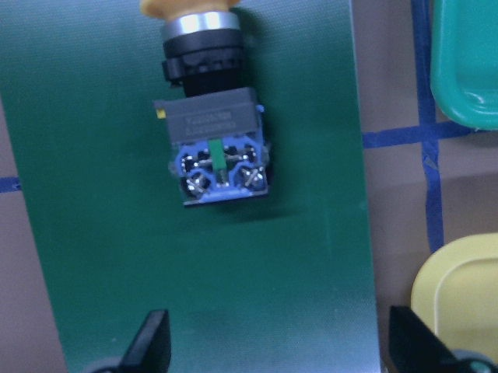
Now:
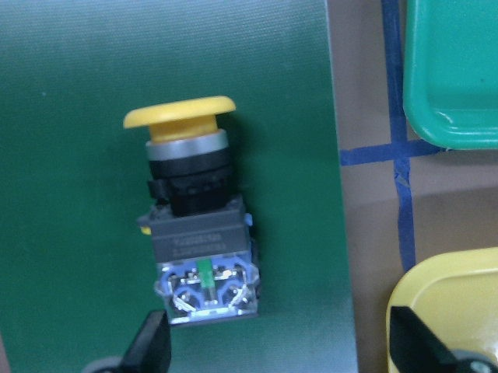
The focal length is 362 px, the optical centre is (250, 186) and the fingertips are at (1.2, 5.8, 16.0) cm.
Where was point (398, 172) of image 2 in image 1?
[426, 155]
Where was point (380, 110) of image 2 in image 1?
[408, 93]
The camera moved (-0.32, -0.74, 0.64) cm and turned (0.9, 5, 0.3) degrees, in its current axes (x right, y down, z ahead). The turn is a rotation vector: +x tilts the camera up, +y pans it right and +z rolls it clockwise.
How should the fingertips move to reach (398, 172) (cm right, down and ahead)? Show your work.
Same point in image 1: (426, 155)
Lens distortion: small, but the parallax is too slight for a reliable depth
Depth by eye: about 21.7 cm
Right of the camera = (x - centre x) * depth / focal length = (398 - 250) * 21.7 / 362 = 8.9 cm
Down from the camera = (y - centre y) * depth / focal length = (172 - 186) * 21.7 / 362 = -0.8 cm
From the fingertips = (right, down, depth) - fingertips = (8.9, -0.8, 21.7) - (1.2, 5.8, 16.0) = (7.7, -6.6, 5.7) cm
Would the fingertips close on that exact spot? no
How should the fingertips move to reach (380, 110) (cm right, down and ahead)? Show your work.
Same point in image 1: (408, 93)
Lens distortion: small
Without the rotation = (408, 93) rotated by (-0.9, -5, -0.3) degrees = (371, 101)
Disparity in x = 371 - 380 = -9 px, too small to triangulate
Depth by eye: about 21.1 cm
Right of the camera = (x - centre x) * depth / focal length = (380 - 250) * 21.1 / 362 = 7.6 cm
Down from the camera = (y - centre y) * depth / focal length = (110 - 186) * 21.1 / 362 = -4.4 cm
From the fingertips = (right, down, depth) - fingertips = (7.6, -4.4, 21.1) - (1.2, 5.8, 16.0) = (6.4, -10.2, 5.1) cm
Would the fingertips close on that exact spot? no
